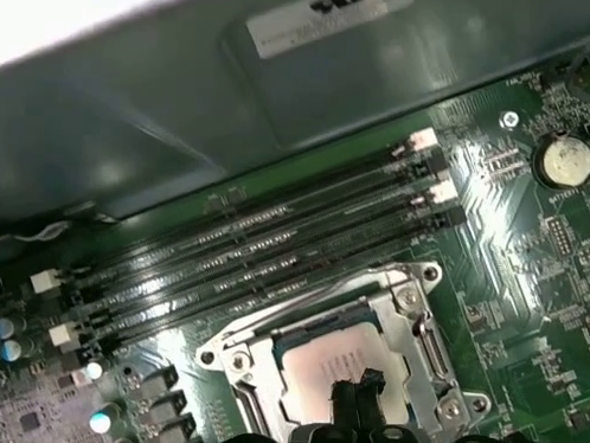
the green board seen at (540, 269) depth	18 centimeters
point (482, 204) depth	19 centimeters
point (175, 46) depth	7 centimeters
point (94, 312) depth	19 centimeters
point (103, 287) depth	19 centimeters
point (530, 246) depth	18 centimeters
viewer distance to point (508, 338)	18 centimeters
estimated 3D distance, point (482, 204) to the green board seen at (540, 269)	4 centimeters
